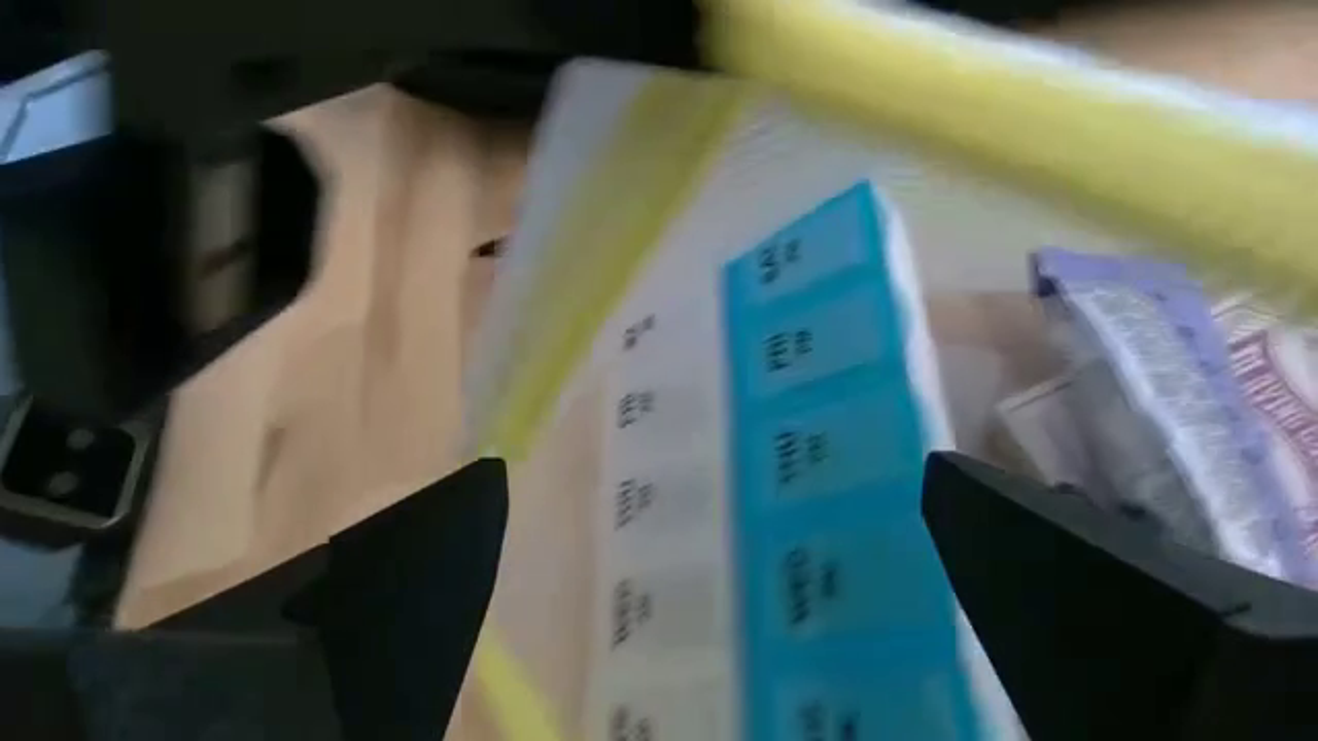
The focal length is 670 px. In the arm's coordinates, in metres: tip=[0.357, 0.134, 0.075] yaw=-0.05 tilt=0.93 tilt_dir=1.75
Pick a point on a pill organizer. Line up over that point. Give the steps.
Pill organizer: pixel (826, 474)
Spot straight below the gripper: (761, 544)
Gap right in the picture ~ 0.014 m
Gap up in the picture ~ 0.012 m
Picture right, in the arm's axes = (cos(yaw), sin(yaw)) = (cos(-0.05), sin(-0.05)) = (0.999, -0.050)
Picture up, in the arm's axes = (-sin(yaw), cos(yaw)) = (0.050, 0.999)
Move = gap right * picture right + gap up * picture up = 0.014 * (0.999, -0.050) + 0.012 * (0.050, 0.999) = (0.015, 0.011) m
New position = tip + move = (0.357, 0.134) + (0.015, 0.011) = (0.372, 0.145) m
Distance to move = sqrt(0.015**2 + 0.011**2) = 0.019 m
Lined up before moving (within 0.02 m)? 0.019 < 0.02, so yes
